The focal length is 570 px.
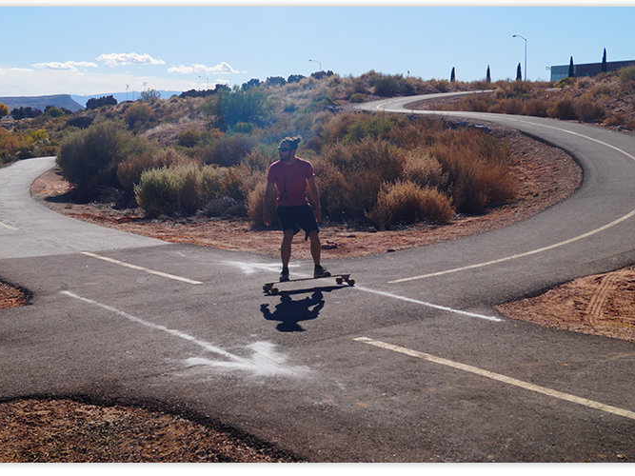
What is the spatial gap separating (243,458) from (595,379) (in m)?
3.05

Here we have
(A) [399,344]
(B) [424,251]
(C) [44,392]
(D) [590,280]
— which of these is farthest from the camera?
(B) [424,251]

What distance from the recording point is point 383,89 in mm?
67249

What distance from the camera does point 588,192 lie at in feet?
55.6

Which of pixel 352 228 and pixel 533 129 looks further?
pixel 533 129

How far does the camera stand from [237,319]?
681 centimetres

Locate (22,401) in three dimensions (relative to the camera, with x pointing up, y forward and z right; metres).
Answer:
(-1.34, 4.55, -2.42)

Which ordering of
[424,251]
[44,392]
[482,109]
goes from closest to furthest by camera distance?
[44,392] < [424,251] < [482,109]

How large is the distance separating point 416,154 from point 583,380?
15000 mm

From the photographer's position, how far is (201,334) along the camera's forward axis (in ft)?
20.4

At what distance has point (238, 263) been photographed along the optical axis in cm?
1050

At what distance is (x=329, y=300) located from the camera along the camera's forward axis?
25.0ft

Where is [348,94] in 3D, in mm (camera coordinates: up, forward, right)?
(15969, 63773, 3467)

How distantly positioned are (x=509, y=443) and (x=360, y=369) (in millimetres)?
1592

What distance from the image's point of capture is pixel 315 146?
31413 mm

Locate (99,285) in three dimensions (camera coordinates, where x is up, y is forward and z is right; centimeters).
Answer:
(-75, 888, -346)

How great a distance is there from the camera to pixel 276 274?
941 centimetres

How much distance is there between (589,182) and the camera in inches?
722

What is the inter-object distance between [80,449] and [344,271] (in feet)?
20.1

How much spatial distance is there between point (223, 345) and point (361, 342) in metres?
1.43

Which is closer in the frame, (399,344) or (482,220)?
(399,344)

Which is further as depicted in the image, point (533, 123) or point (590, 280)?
point (533, 123)

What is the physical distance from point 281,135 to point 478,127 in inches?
423
